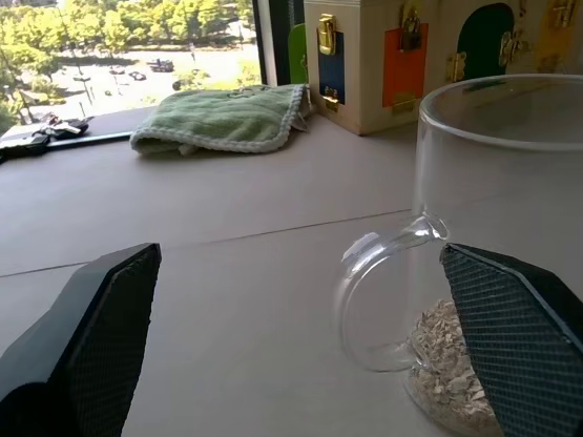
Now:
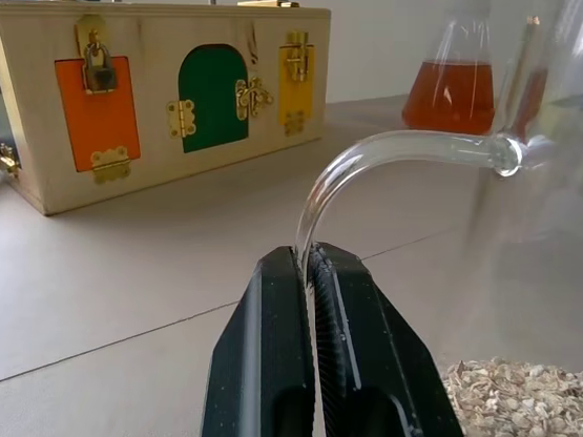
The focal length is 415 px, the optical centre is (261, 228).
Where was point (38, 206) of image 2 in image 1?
[353, 129]
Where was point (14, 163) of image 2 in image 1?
[337, 100]
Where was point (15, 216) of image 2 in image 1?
[337, 136]
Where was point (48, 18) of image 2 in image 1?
[388, 3]
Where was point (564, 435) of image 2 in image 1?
out of view
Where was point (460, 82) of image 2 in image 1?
out of view
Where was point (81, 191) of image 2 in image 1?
[382, 121]
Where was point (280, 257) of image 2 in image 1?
on the gripper
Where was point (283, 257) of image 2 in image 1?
on the gripper
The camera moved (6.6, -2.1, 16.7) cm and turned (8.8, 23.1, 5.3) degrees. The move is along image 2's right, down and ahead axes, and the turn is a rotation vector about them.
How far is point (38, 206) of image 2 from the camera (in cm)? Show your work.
Same point in image 1: (353, 129)
Lens distortion: small
Corrected for the turn = (353, 129) rotated by (-8.8, -23.1, -5.3) degrees = (177, 195)
Parallax in x = 177 - 38 = 139 px
Pixels from centre = 177 - 261 = -84 px
Depth = (focal length * move right - pixels from centre * move ahead) / parallax = (415 * 6.6 - (-84) * 16.7) / 139 = (2739 - (-1402.8)) / 139 = 4141.8 / 139 = 29.8 cm
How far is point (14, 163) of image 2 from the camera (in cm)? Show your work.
Same point in image 1: (337, 100)
Lens distortion: small
Corrected for the turn = (337, 100) rotated by (-8.8, -23.1, -5.3) degrees = (158, 168)
Parallax in x = 158 - 14 = 144 px
Pixels from centre = 158 - 261 = -103 px
Depth = (focal length * move right - pixels from centre * move ahead) / parallax = (415 * 6.6 - (-103) * 16.7) / 144 = (2739 - (-1720.1)) / 144 = 4459.1 / 144 = 31.0 cm
